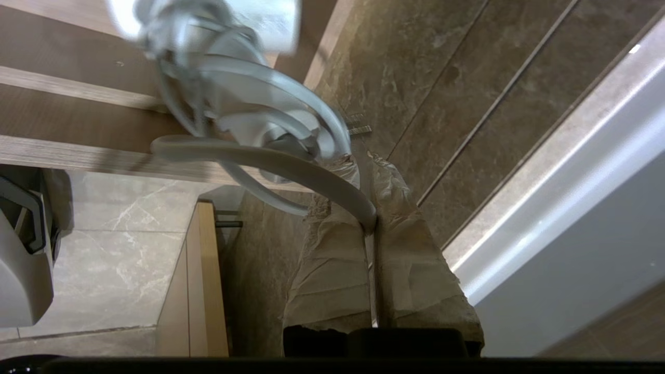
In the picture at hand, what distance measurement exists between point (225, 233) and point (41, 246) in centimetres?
44.6

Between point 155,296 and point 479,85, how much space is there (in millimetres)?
1350

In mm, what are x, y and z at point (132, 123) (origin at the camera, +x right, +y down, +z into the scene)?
(-207, -66, 345)

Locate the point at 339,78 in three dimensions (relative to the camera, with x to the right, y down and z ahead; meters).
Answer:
(0.011, -0.190, 0.589)

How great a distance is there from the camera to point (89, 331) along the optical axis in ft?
4.192

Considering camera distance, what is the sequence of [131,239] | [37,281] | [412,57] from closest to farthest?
[412,57] < [37,281] < [131,239]

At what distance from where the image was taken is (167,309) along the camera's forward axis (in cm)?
121.0

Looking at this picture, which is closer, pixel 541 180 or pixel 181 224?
pixel 541 180

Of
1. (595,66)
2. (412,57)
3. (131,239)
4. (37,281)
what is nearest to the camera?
(595,66)

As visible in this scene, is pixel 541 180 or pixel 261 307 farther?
pixel 261 307

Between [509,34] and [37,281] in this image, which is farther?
[37,281]

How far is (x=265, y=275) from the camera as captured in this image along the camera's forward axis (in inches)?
32.09

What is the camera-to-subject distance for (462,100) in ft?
1.139

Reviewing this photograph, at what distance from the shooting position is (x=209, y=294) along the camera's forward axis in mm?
777

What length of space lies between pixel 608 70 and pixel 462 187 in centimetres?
14.6

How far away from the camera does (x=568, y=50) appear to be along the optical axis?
26.2 centimetres

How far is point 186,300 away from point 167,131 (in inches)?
28.00

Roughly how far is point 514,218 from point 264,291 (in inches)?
24.88

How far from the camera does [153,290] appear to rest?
1239 millimetres

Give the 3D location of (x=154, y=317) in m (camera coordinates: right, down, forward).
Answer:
(-0.733, 0.532, 1.359)

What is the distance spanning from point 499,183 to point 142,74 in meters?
0.402

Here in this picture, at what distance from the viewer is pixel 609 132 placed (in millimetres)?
274

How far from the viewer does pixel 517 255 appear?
0.353 m
